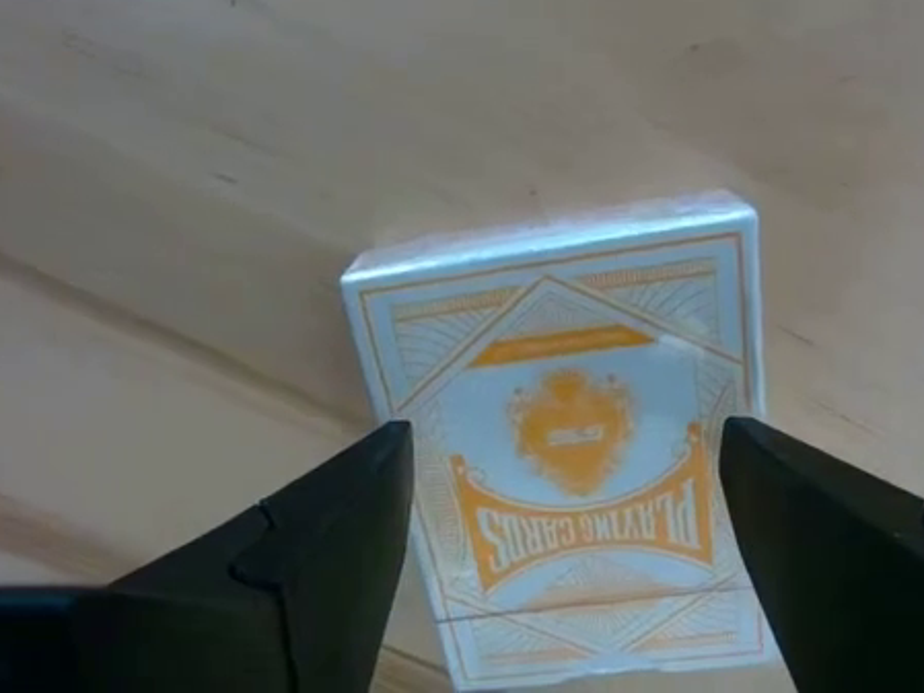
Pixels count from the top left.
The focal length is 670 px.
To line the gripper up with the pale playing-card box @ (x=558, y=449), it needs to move 2 millimeters left.
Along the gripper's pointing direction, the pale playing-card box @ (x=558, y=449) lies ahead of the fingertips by 5 millimeters.
